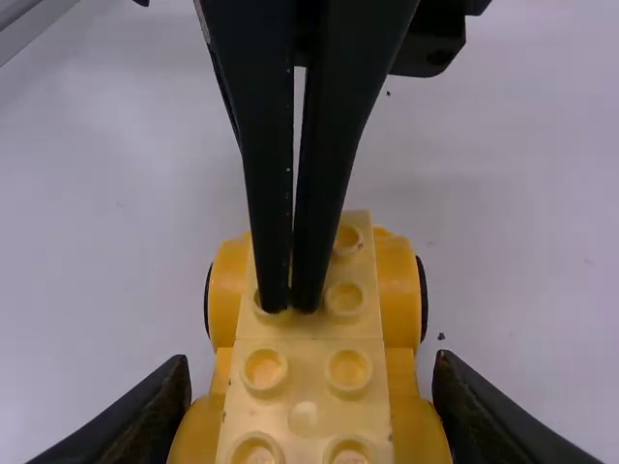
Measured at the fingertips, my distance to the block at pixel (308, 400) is 1.0 in.
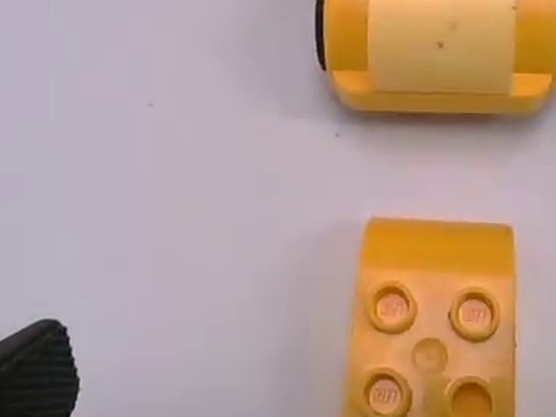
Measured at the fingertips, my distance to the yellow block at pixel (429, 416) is 1.0 in.
